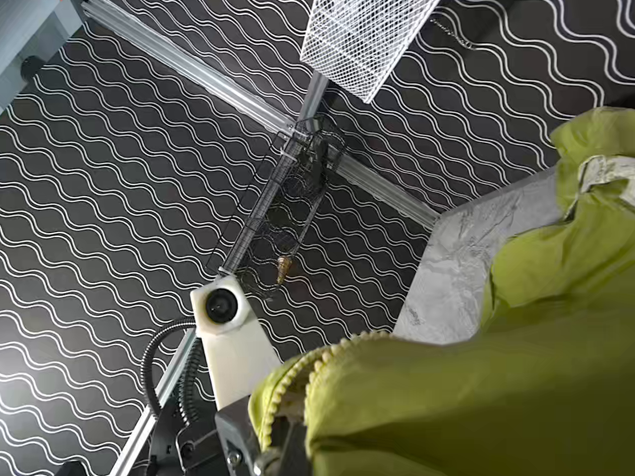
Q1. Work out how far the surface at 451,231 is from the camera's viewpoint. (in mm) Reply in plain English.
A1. About 740 mm.

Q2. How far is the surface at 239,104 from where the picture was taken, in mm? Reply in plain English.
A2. The camera is 829 mm from the surface at 239,104.

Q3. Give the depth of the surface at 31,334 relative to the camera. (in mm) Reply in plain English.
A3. Estimated at 640 mm.

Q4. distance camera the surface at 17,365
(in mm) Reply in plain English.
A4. It's about 626 mm away.

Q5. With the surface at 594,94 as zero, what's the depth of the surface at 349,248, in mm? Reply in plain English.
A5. I'd say 397 mm.

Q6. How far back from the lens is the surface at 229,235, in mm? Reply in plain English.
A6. 772 mm from the camera.

